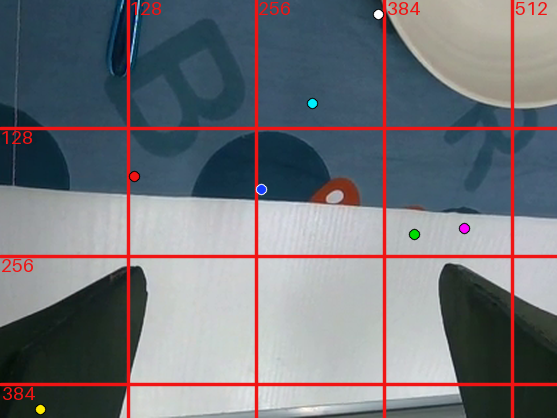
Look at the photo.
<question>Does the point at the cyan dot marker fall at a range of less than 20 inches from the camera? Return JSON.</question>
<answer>{"result": true}</answer>
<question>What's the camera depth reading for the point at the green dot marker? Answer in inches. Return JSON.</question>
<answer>{"result_in": 11.8}</answer>
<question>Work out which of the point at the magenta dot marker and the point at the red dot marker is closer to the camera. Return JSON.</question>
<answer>{"result": "point at the red dot marker"}</answer>
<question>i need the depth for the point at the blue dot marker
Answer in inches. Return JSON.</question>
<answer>{"result_in": 10.1}</answer>
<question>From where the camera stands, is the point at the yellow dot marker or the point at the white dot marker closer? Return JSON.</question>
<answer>{"result": "point at the yellow dot marker"}</answer>
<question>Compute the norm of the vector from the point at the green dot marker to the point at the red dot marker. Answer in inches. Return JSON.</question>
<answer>{"result_in": 6.3}</answer>
